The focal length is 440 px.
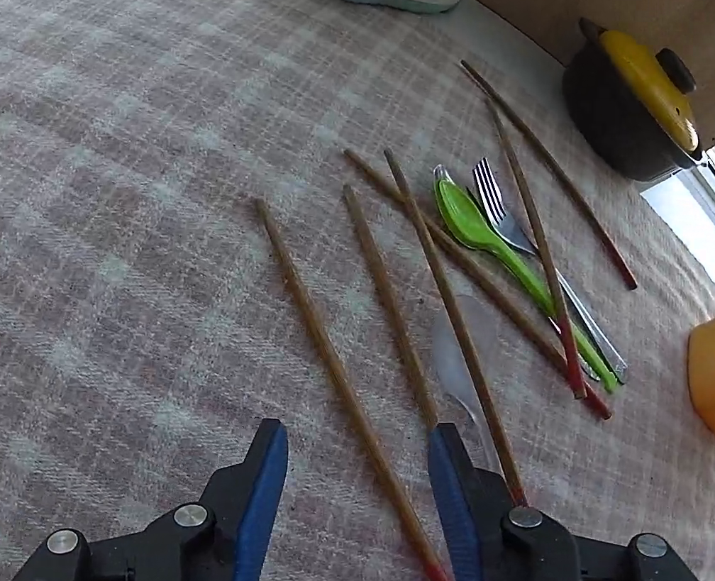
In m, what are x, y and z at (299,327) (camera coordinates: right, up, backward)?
(-0.024, -0.015, -0.181)

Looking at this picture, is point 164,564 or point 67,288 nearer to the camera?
point 164,564

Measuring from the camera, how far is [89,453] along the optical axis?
0.13 meters

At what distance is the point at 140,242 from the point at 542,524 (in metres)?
0.17

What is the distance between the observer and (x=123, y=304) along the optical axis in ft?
0.50

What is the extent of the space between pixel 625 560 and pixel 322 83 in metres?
0.26

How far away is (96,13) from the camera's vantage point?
7.67 inches

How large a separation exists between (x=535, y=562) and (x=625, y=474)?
0.24m

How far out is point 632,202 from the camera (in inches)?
14.08

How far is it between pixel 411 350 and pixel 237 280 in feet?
0.27

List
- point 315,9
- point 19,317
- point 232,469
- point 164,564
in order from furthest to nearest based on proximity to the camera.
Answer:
point 315,9, point 19,317, point 232,469, point 164,564

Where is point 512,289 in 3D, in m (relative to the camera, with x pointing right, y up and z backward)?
(0.089, 0.001, -0.240)

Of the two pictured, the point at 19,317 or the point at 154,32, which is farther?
the point at 154,32

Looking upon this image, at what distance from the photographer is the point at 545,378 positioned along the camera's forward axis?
0.747ft

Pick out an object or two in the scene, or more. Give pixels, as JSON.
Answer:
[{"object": "clear plastic spoon", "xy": [456, 364]}]

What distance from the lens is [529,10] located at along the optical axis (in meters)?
0.39

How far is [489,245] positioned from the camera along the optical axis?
0.23m

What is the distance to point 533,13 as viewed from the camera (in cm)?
39.1
